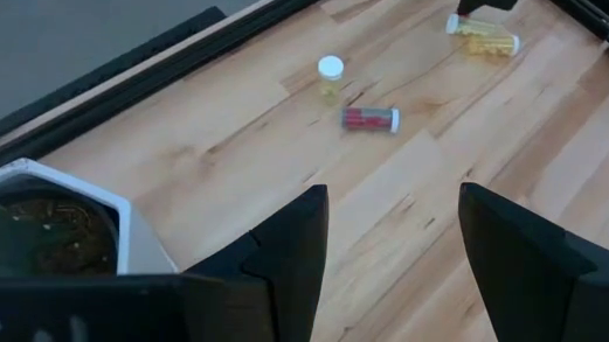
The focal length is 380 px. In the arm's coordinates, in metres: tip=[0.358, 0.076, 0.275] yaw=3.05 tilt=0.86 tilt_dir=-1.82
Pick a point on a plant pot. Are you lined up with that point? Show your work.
Plant pot: at (40, 220)
Spot straight below the gripper: (320, 296)
Error right in the image ≈ -0.179 m
Error up in the image ≈ 0.027 m
Image right, in the arm's axes = (cos(yaw), sin(yaw)) = (cos(3.05), sin(3.05)) = (-0.996, 0.091)
Image up, in the arm's axes = (-sin(yaw), cos(yaw)) = (-0.091, -0.996)
Move = error right * image right + error up * image up = -0.179 * (-0.996, 0.091) + 0.027 * (-0.091, -0.996) = (0.176, -0.043) m
Target = tip + move = (0.358, 0.076) + (0.176, -0.043) = (0.534, 0.033) m
Length of the move = sqrt(0.176^2 + (-0.043)^2) = 0.181 m
Lined up (within 0.02 m)? 0.181 >= 0.02, so no
